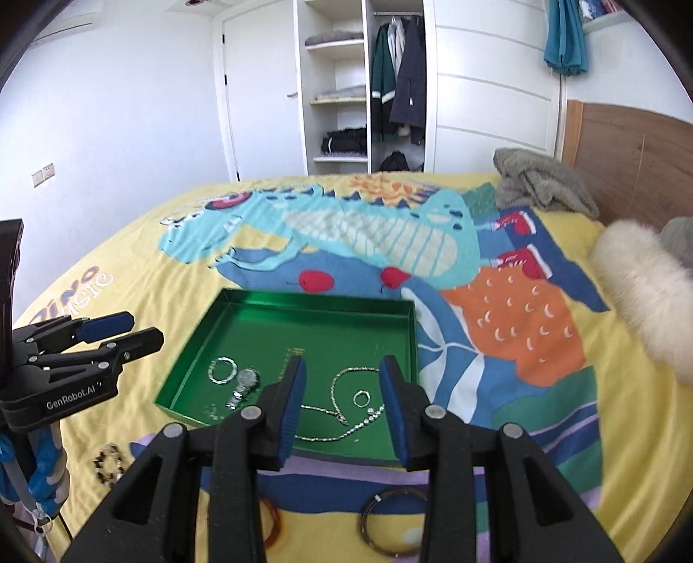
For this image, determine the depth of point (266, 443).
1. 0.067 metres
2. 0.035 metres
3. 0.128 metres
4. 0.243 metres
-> 1
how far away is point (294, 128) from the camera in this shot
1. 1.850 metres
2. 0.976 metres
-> 1
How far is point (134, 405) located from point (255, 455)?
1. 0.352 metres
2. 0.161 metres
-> 1
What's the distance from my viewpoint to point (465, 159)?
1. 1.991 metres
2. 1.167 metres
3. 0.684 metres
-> 2
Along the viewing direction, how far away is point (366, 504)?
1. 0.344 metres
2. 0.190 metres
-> 2
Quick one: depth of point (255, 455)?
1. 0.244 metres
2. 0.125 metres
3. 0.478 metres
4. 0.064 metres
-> 4
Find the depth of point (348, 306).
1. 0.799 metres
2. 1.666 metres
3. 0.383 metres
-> 3
